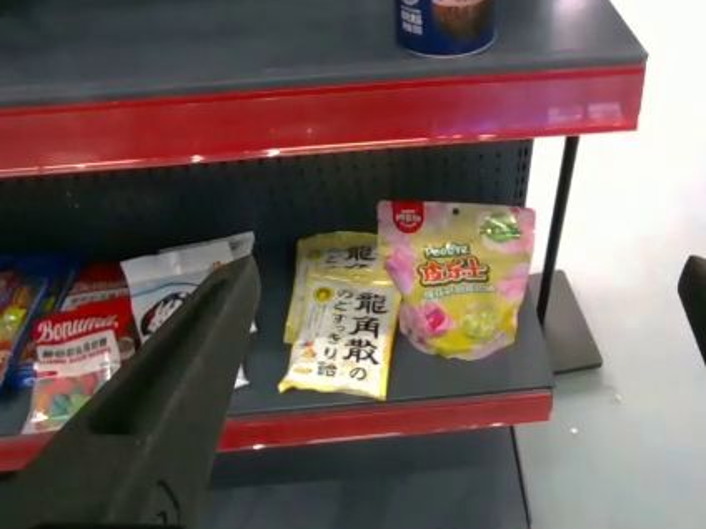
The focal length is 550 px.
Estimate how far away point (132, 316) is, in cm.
70.8
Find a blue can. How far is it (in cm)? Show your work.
Location: (447, 22)
Opposite edges: (397, 25), (495, 25)
Size in pixels = 495 - 397 = 98 px
Physical size ≈ 6.1 cm
Depth = focal length × physical size / size in pixels = 550 × 6.1 / 98 = 34.2 cm
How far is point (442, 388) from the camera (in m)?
0.68
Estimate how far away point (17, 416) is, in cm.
66.2
